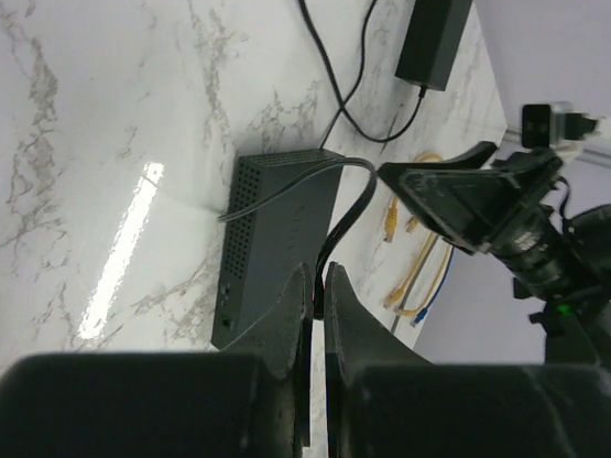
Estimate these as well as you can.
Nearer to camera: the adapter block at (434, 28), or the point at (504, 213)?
That would be the point at (504, 213).
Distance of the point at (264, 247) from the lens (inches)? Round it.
Looks like 13 in.
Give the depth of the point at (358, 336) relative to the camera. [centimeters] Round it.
9 cm from the camera.
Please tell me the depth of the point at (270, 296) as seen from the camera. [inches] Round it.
It's about 14 in away.
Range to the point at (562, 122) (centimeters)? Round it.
The camera is 35 cm from the point at (562, 122).
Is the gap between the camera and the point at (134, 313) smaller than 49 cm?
Yes
